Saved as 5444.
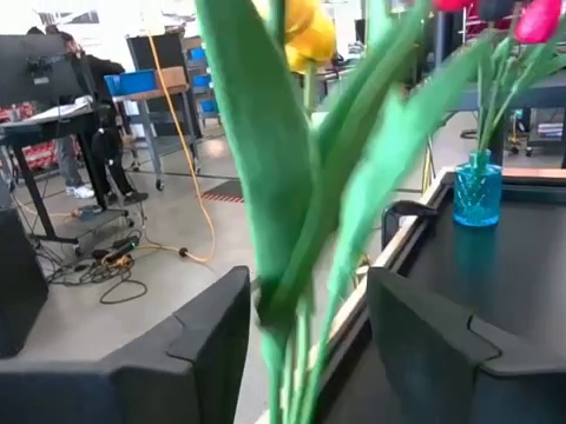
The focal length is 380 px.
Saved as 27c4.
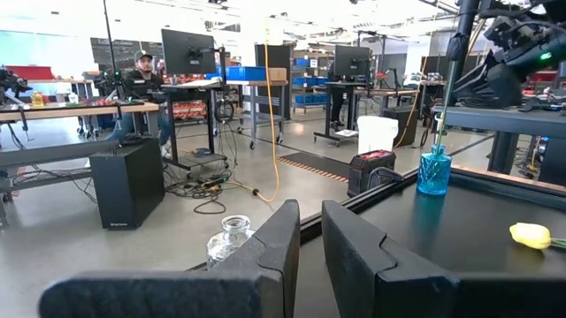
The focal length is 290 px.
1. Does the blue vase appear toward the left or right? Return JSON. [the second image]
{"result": "right"}
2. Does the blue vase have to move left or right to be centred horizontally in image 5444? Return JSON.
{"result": "left"}
